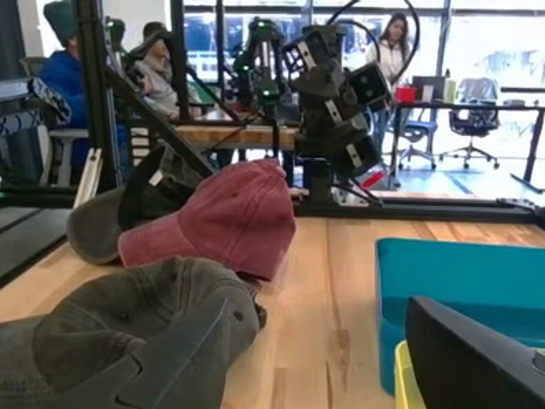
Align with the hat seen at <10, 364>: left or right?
left
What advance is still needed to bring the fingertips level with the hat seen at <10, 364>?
about 6.4 inches
